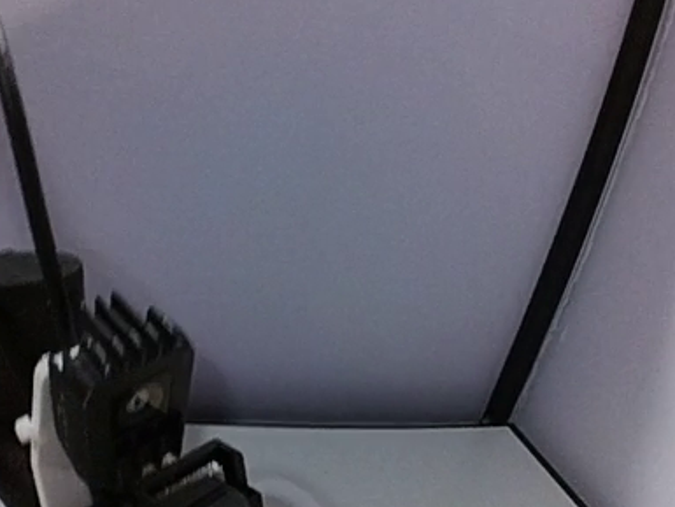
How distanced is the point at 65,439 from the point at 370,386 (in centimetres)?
68.1

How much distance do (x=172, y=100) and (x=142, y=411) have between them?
18.87 inches

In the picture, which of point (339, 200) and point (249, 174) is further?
point (339, 200)

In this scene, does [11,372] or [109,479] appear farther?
[11,372]

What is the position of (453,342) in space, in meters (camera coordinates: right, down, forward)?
(0.162, 0.125, 0.823)

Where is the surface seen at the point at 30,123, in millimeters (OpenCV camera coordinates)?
(-307, -130, 538)

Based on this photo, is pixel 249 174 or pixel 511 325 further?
pixel 511 325

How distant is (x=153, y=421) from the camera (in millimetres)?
161

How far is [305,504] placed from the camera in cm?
57.8

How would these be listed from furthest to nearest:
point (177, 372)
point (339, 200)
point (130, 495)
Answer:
point (339, 200) → point (130, 495) → point (177, 372)

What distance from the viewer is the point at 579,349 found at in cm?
76.9

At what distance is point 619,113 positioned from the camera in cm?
72.3

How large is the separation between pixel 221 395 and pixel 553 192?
0.512 m

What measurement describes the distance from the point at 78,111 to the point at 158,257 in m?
0.181

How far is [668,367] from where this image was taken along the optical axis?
0.617 m

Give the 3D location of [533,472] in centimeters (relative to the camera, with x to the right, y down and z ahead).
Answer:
(25.8, 29.0, 72.7)

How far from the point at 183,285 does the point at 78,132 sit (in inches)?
8.16

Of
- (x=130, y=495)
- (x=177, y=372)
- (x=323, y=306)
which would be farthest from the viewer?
(x=323, y=306)

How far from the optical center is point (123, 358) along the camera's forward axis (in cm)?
14.3

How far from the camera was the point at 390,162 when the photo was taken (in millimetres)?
680

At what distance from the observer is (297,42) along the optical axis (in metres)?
0.591

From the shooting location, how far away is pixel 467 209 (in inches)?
29.11

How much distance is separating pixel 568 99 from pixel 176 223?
50.8 cm
